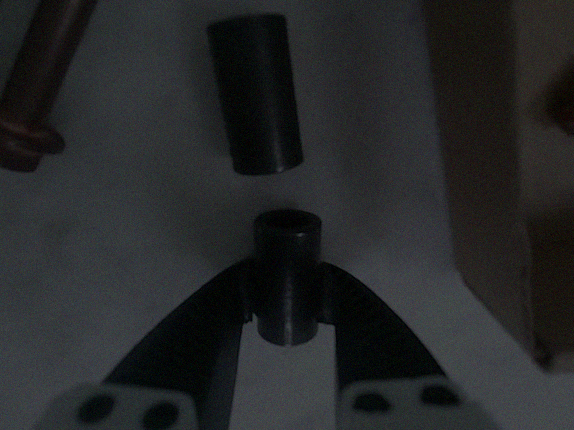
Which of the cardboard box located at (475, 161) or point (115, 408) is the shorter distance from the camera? Point (115, 408) is nearer.
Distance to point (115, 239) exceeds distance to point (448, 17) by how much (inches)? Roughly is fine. Point (115, 239) sits 1 inch further back.
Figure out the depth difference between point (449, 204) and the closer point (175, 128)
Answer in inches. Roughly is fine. 1 inch behind.
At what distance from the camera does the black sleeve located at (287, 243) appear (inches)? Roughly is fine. The camera is 5 inches from the black sleeve located at (287, 243).
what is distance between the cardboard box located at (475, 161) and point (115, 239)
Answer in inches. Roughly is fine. Approximately 4 inches.
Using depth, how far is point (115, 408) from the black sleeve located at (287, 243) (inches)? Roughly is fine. Best guess: 2 inches.
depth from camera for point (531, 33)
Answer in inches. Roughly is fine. Its depth is about 5 inches.
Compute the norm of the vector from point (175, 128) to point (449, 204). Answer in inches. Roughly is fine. About 4 inches.
